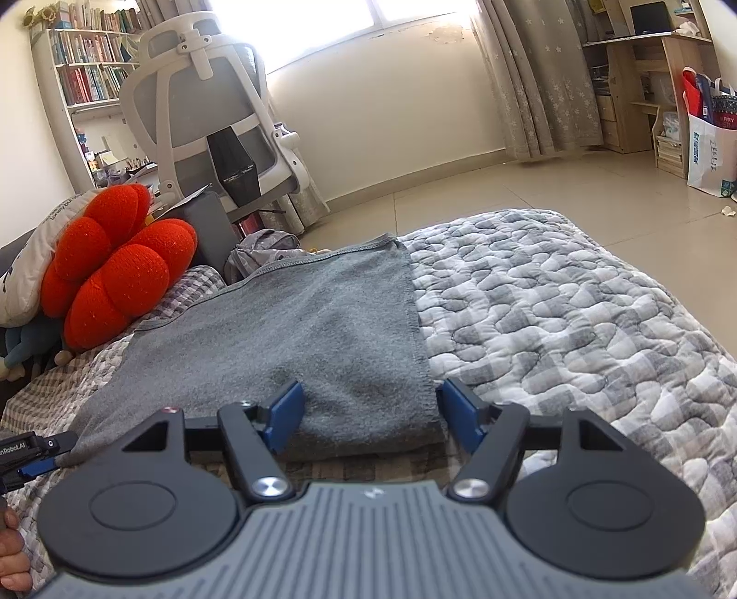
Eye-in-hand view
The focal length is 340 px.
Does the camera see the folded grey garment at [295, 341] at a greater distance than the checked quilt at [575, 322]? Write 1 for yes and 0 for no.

1

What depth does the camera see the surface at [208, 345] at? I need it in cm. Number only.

27.4

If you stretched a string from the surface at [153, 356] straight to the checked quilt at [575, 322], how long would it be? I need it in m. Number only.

0.356

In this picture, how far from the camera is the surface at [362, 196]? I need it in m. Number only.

2.132

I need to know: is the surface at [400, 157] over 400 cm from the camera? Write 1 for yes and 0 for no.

0

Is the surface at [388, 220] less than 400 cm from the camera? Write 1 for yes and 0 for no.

1

